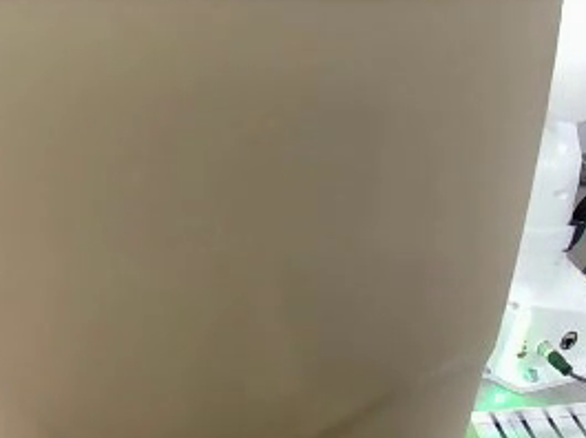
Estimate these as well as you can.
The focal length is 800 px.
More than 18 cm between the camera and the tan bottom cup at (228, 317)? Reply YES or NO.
NO
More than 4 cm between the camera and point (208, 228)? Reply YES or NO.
YES
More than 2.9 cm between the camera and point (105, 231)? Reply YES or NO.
YES
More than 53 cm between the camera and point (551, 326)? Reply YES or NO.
YES
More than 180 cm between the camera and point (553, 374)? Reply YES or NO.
NO
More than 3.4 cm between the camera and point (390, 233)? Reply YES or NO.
YES
